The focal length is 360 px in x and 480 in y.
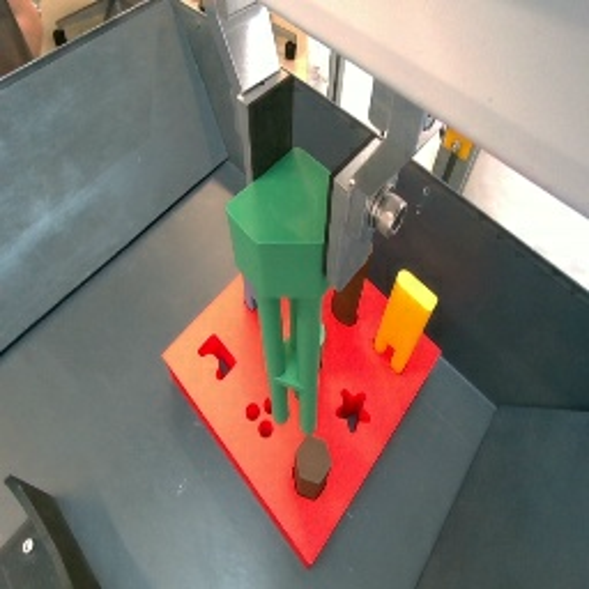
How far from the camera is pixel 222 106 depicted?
57.6 cm

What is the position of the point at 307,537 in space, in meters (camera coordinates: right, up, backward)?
(0.018, -0.170, -0.333)

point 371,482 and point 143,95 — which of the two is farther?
point 143,95

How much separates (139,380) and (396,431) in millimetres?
319

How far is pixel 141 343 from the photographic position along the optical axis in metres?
0.469

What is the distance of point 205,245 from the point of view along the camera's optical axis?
540 millimetres

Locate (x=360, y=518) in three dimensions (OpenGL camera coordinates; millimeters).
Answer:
(78, -182, -386)

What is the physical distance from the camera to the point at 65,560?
0.322 meters

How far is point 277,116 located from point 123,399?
0.387 m

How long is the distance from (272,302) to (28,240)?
0.460 metres

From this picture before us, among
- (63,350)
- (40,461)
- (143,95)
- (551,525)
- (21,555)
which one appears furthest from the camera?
(143,95)

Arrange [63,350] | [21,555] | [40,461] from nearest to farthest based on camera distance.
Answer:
[21,555] < [40,461] < [63,350]

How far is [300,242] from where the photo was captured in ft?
0.418

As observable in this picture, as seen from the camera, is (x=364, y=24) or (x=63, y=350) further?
(x=63, y=350)

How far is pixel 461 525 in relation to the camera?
36.9 centimetres

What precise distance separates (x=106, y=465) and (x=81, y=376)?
0.322ft

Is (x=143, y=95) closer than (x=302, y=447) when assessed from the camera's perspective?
No

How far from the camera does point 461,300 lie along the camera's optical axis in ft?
1.383

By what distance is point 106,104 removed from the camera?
1.697ft

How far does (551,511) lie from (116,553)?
423mm

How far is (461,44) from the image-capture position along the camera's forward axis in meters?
0.064

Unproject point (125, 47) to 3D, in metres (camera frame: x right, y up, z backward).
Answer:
(-0.242, 0.277, -0.530)

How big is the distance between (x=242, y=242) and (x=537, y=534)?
34.8 centimetres
